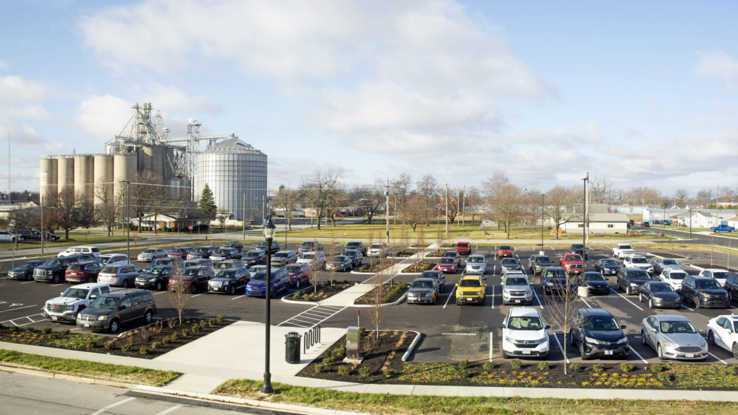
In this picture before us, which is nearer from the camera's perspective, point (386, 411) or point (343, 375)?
point (386, 411)

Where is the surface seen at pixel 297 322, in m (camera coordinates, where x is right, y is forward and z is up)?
(-3.34, 22.56, -5.36)

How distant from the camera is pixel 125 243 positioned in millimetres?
62001

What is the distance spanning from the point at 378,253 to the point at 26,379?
34.4m

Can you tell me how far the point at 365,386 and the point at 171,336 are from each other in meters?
9.32

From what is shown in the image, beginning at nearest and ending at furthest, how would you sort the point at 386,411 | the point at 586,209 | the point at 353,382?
the point at 386,411 → the point at 353,382 → the point at 586,209

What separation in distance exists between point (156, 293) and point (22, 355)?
46.1 feet

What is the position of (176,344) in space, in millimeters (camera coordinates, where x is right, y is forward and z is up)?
(-7322, 18456, -5235)

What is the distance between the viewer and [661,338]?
16.4m

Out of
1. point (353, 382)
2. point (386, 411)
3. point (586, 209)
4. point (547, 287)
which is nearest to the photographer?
point (386, 411)

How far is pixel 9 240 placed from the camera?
209 ft

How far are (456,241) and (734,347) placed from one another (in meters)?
51.7

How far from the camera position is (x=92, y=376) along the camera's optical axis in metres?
14.7

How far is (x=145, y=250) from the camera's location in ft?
158

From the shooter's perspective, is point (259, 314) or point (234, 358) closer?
point (234, 358)

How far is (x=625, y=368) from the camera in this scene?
579 inches

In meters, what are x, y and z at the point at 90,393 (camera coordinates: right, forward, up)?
(-7.77, 13.50, -5.18)

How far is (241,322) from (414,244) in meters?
39.4

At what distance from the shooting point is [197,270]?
31.9 metres

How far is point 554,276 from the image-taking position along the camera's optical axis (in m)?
29.1

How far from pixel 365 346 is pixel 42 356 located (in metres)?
11.1

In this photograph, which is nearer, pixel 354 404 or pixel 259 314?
pixel 354 404

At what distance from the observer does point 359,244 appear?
52.8 meters
